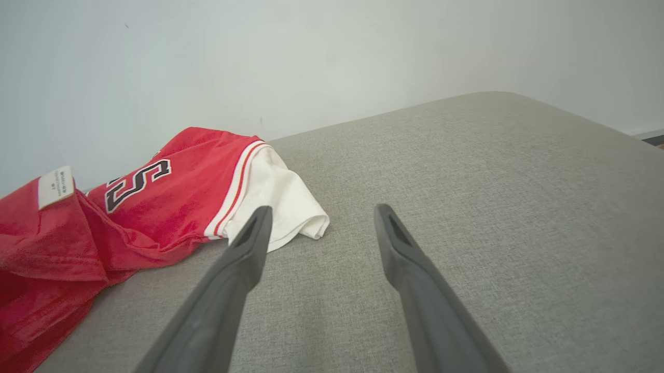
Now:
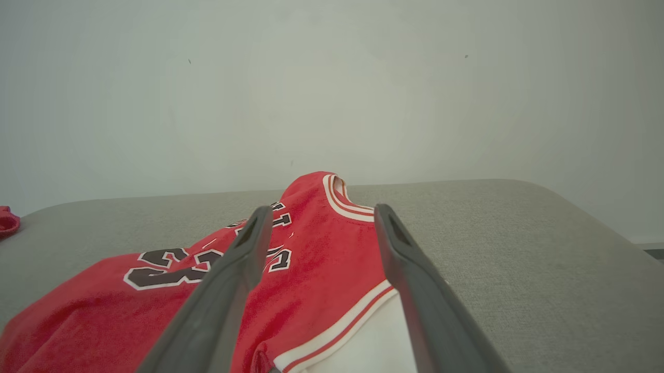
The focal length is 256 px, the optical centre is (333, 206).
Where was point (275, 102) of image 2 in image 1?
[228, 54]
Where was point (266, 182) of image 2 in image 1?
hidden
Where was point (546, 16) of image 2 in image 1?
out of view
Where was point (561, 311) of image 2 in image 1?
[538, 180]
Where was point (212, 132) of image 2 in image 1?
[169, 101]
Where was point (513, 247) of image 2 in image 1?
[488, 140]
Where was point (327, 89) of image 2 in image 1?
[281, 30]
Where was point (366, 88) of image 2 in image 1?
[321, 22]
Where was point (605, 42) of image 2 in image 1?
out of view
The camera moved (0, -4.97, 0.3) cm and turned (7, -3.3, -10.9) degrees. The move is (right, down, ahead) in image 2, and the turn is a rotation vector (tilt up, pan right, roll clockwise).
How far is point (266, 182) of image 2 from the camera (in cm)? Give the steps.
In image 1: hidden, so can't triangulate
Depth: about 66.3 cm
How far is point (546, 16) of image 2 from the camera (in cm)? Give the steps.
In image 1: out of view, so can't triangulate
Depth: about 45.8 cm
